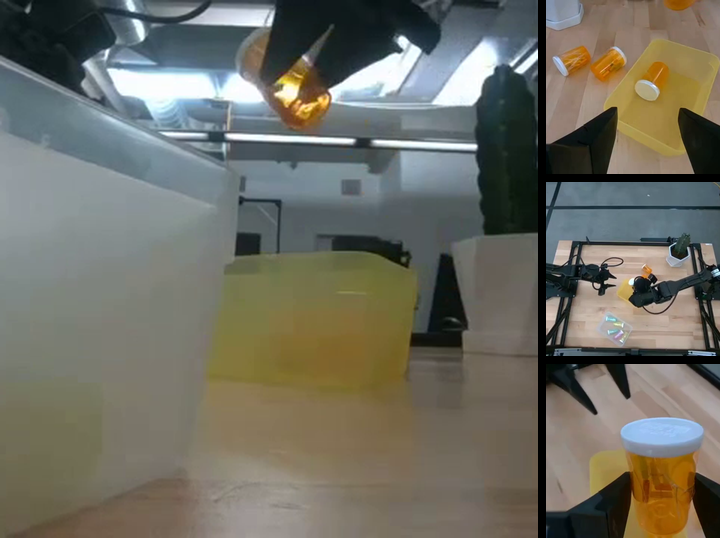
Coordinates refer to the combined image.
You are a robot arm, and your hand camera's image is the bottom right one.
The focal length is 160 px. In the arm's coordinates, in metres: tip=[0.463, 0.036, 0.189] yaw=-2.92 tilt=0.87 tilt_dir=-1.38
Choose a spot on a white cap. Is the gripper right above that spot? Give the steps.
White cap: pixel (661, 432)
Spot straight below the gripper: (662, 477)
Error right in the image ≈ -0.004 m
Error up in the image ≈ 0.016 m
Image right, in the arm's axes = (cos(yaw), sin(yaw)) = (cos(-2.92), sin(-2.92)) = (-0.976, -0.220)
Image up, in the arm's axes = (-sin(yaw), cos(yaw)) = (0.220, -0.976)
Move = error right * image right + error up * image up = -0.004 * (-0.976, -0.220) + 0.016 * (0.220, -0.976) = (0.007, -0.015) m
Goal = tip + move = (0.463, 0.036) + (0.007, -0.015) = (0.470, 0.021) m
Distance to move = sqrt(0.007^2 + (-0.015)^2) = 0.017 m
Lined up (within 0.02 m)? 0.017 < 0.02, so yes
